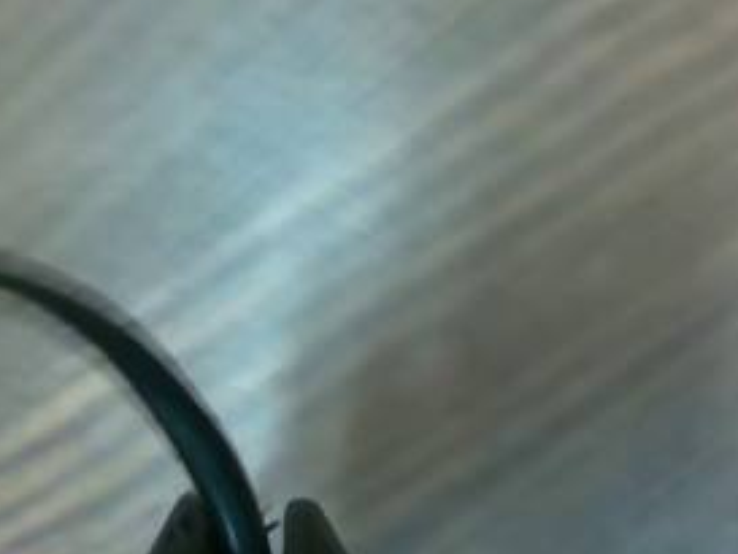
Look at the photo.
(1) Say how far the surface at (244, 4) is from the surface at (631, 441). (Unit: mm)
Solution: around 126 mm
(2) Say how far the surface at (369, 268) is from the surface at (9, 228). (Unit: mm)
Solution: around 83 mm
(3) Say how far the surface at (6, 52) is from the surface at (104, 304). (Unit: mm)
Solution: around 63 mm
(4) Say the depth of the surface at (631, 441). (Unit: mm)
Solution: around 193 mm
